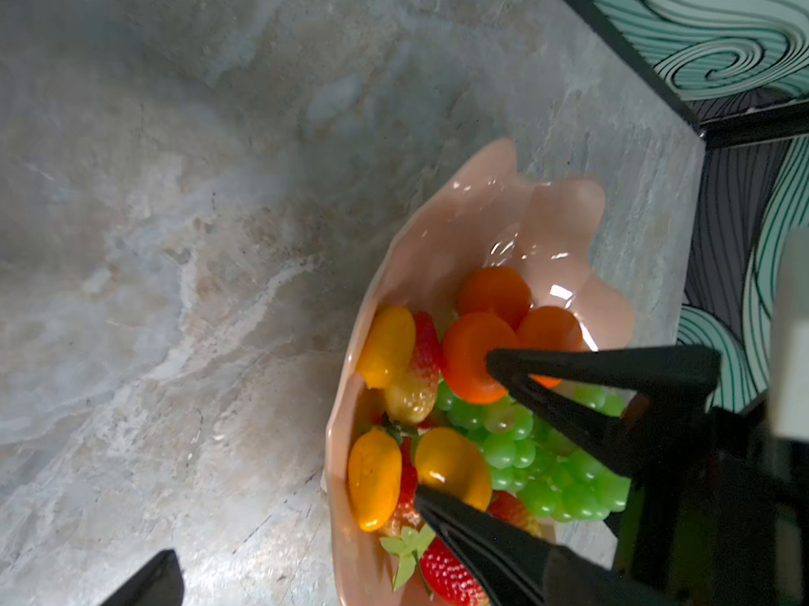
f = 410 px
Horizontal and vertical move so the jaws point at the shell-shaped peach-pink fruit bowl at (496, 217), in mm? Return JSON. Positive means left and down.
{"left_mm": -72, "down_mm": -41}
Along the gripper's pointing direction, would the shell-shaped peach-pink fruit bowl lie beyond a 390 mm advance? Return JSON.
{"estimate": false}
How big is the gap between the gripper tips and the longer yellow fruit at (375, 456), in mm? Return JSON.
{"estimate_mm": 81}
